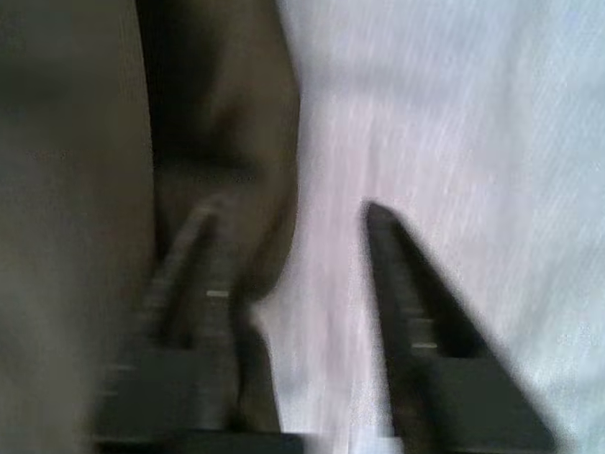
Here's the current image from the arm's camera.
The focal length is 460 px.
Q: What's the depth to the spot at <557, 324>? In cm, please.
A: 20.3cm
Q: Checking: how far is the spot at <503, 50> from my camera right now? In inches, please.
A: 6.9in
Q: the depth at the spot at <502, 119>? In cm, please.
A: 18.1cm
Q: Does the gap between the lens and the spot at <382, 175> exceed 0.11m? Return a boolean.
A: True
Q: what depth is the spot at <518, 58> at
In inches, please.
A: 6.9in
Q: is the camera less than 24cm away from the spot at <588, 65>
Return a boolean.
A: True
